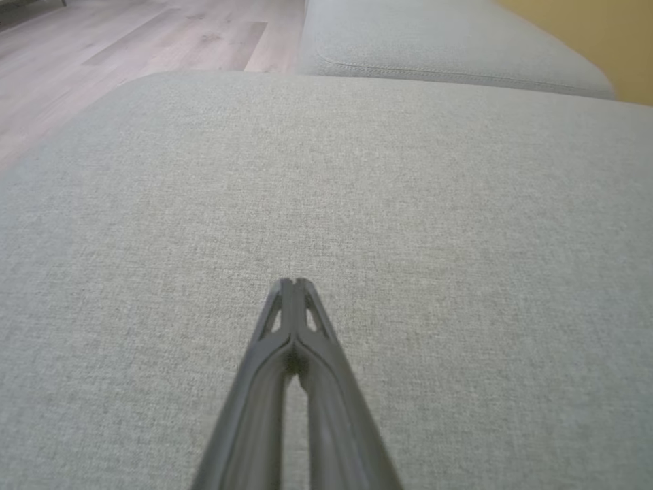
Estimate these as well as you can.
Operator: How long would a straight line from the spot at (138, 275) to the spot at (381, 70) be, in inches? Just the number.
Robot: 20.8
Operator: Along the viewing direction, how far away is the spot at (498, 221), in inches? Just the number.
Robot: 8.3
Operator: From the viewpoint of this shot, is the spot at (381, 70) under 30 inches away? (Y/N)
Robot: Y.
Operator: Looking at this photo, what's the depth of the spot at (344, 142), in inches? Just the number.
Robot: 10.3
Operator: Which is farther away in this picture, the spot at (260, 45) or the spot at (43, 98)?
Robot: spot at (260, 45)
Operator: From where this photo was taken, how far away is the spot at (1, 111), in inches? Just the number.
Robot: 40.2
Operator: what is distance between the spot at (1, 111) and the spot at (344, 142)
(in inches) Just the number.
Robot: 55.9
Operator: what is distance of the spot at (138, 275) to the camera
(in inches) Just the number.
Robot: 6.4
